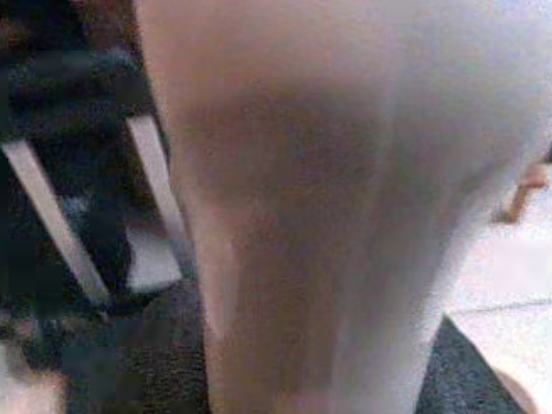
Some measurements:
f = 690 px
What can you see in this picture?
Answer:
A blurry close-up of a large, smooth, pale brownish-grey object that narrows towards the bottom, with dark items and pale bars to the left and a light tiled floor to the right.
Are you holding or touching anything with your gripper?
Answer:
I can't tell, because no gripper fingers are clearly visible and the close-up object is too blurry.
How far is the point near (74,184) from me, looking through this camera? In cm, please.
Answer:
85.2 cm
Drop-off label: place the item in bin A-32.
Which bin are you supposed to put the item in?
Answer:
Bin A-32
Tell me which of the spot at pixel (551,196) and the spot at pixel (177,374) is more distant from the lens.
Answer:
the spot at pixel (551,196)
So how far away from us is the spot at pixel (185,359) in this picture? In cm, please.
Answer:
6.9 cm
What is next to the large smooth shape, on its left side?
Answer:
Dark items with two pale slanted bars
